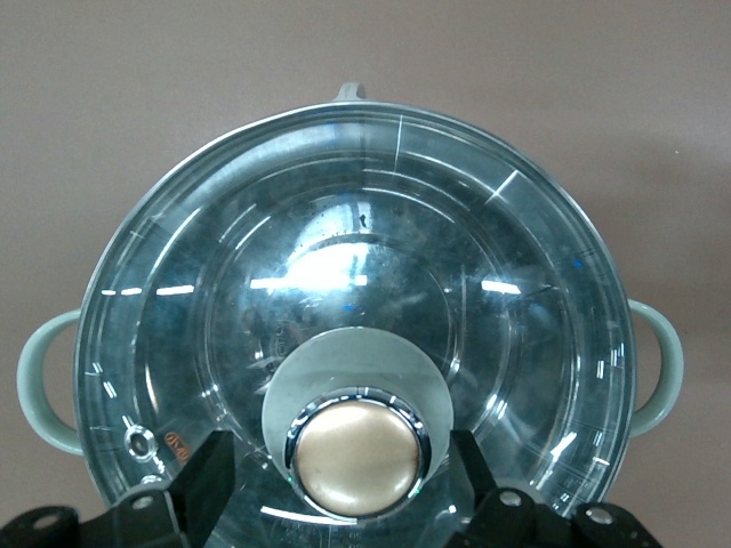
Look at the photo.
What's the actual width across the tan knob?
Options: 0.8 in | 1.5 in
1.5 in
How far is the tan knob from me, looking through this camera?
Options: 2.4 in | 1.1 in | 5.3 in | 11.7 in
5.3 in
